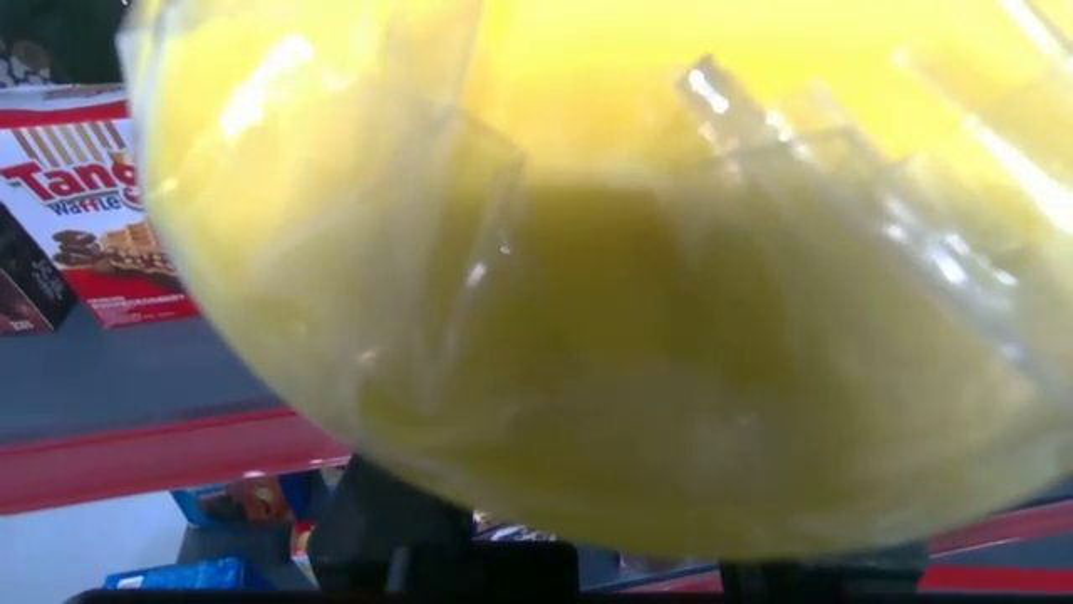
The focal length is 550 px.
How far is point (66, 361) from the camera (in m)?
0.315
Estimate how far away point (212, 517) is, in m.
0.633
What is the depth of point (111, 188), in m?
0.273
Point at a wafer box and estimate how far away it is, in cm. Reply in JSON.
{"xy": [69, 178], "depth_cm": 26.6}
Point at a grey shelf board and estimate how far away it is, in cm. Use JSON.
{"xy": [94, 380], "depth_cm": 30.6}
